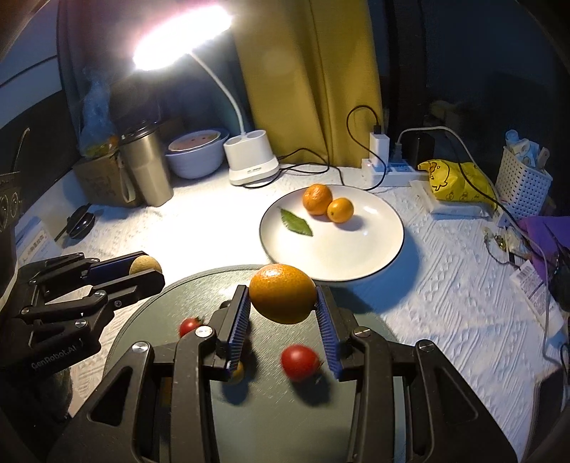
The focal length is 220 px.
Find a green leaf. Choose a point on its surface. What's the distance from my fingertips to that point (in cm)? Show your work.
Where the fingertips would meet: pixel (284, 293), depth: about 12.9 cm
Green leaf: pixel (296, 221), depth: about 30.3 cm
Ahead = object depth - fingertip depth = 30.3 - 12.9 = 17.4 cm
Right of the fingertips: about 1.8 cm
Down from the fingertips: about -5.2 cm
Straight-line distance = sqrt(ahead^2 + right^2 + down^2) = sqrt(17.4^2 + 1.8^2 + (-5.2)^2) = 18.2 cm
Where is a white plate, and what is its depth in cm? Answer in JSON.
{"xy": [356, 256], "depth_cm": 24.3}
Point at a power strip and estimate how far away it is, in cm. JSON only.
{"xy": [391, 169], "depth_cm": 35.3}
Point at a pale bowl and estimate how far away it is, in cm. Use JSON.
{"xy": [196, 150], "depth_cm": 37.7}
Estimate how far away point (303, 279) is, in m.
0.109
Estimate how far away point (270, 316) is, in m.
0.109
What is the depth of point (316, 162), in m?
0.459
